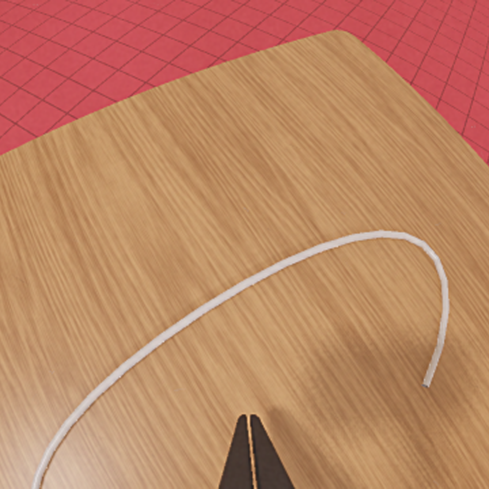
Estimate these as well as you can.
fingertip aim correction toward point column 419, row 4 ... right: 18 cm, then up: 20 cm
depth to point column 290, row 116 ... 25 cm
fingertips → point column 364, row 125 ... 19 cm
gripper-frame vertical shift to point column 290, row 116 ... up: 9 cm
